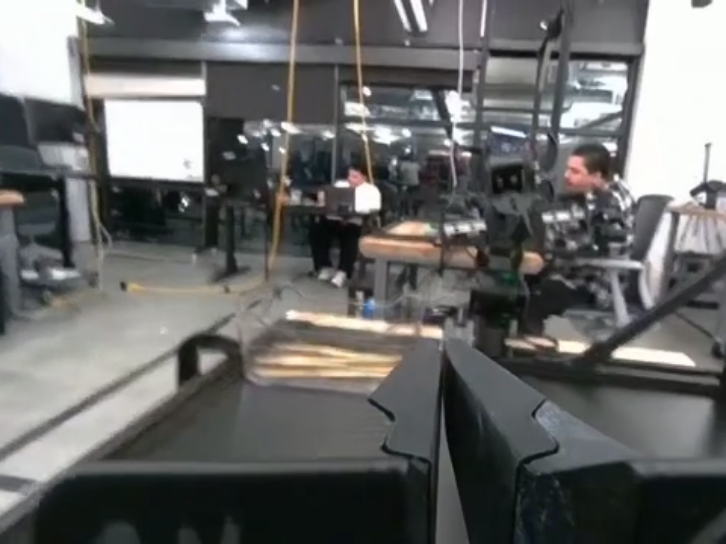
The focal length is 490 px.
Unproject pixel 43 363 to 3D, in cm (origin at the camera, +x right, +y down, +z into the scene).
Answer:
(-180.9, 52.0, 287.3)

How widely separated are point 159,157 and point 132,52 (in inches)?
50.22

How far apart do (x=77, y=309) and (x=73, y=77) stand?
99.65 inches

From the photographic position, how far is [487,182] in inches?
25.10

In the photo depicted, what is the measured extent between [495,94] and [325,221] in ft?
6.610

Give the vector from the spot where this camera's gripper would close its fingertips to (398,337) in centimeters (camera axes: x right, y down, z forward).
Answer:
(4.6, 9.5, 74.6)

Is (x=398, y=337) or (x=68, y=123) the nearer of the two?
(x=398, y=337)

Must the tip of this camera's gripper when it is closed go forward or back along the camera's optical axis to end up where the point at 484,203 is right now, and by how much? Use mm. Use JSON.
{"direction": "forward", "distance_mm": 523}

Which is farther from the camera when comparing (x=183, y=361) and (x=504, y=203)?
(x=183, y=361)

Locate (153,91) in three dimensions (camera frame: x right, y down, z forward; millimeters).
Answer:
(-2125, -1842, 5128)

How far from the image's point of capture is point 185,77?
506.4cm

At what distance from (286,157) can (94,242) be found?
2.194 meters

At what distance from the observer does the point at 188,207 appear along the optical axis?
219.60 inches

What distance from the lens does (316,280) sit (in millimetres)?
4877

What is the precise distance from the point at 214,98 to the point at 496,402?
5500 millimetres

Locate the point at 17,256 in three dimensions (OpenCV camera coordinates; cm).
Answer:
(-239.2, -10.9, 353.5)

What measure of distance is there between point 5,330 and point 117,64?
121.97 inches

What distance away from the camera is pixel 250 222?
5.504m

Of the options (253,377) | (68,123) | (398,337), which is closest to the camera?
(253,377)

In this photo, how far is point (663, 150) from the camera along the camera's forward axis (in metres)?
4.184

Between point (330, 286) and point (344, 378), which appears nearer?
point (344, 378)

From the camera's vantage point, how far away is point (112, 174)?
4844 mm

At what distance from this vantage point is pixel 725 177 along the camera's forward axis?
3.877 meters

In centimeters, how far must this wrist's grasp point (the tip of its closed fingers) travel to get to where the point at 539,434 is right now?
4.7

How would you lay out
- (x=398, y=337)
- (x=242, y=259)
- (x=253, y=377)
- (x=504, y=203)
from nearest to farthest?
(x=504, y=203) < (x=253, y=377) < (x=398, y=337) < (x=242, y=259)

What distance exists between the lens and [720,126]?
3889 mm

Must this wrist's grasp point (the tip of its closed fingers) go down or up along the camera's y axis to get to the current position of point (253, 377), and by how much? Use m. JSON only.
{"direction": "down", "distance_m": 0.126}
